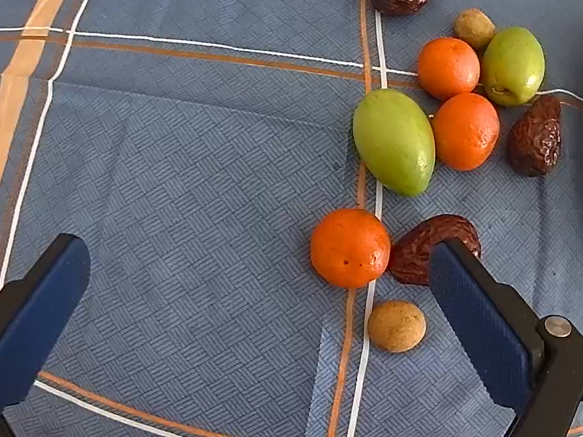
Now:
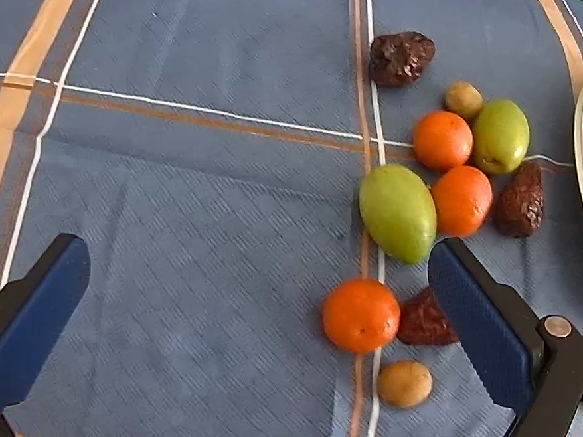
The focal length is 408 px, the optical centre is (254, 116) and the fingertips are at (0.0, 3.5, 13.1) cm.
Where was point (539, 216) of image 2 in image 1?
[555, 152]
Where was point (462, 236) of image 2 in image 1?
[467, 169]
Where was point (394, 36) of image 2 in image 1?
out of view
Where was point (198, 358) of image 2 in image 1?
[188, 288]
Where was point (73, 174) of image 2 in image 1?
[81, 113]
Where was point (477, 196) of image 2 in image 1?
[480, 124]
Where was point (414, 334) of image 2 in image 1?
[407, 271]
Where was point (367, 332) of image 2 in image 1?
[351, 264]
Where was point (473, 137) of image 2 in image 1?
[480, 64]
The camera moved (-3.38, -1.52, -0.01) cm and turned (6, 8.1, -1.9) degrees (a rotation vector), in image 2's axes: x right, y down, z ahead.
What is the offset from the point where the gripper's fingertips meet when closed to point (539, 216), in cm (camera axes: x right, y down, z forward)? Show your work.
Same point in image 1: (555, 152)
Lens distortion: too large to triangulate
Estimated depth ~ 19.4 cm
Right of the camera ~ 16.9 cm
Down from the camera ~ 5.9 cm
Offset = (right, down, depth) - fingertips = (16.9, 5.9, 19.4) - (0.0, 3.5, 13.1) = (16.9, 2.4, 6.3) cm
If I closed now, would that point be between the fingertips? no
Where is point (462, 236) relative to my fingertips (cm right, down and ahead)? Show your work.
Same point in image 1: (467, 169)
Lens distortion: too large to triangulate
Estimated depth ~ 19.5 cm
Right of the camera ~ 11.3 cm
Down from the camera ~ 6.5 cm
Offset = (right, down, depth) - fingertips = (11.3, 6.5, 19.5) - (0.0, 3.5, 13.1) = (11.3, 3.0, 6.4) cm
If I closed now, would that point be between the fingertips? no
